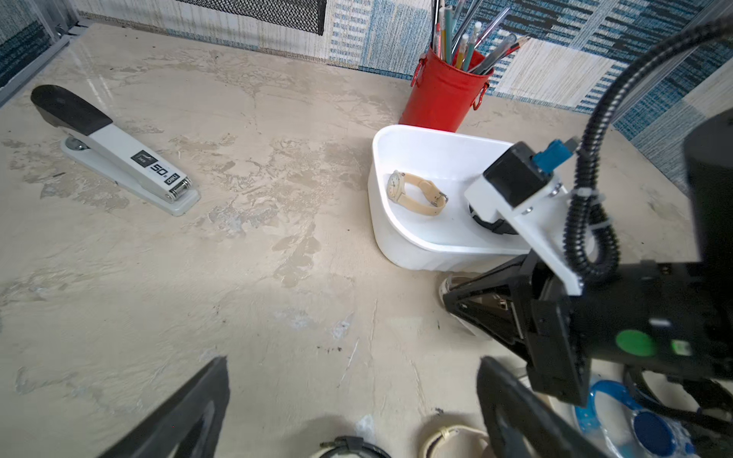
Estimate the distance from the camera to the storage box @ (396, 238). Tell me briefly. Somewhere near 9.1 inches.
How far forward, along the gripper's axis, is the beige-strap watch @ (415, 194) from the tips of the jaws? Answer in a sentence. That'd be 9.9 inches.
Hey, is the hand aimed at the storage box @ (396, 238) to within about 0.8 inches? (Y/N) N
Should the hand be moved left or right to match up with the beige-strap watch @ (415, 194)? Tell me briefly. Right, I think.
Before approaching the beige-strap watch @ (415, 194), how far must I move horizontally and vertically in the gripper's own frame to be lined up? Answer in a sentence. You'd move 3.2 inches to the right and 1.3 inches down.
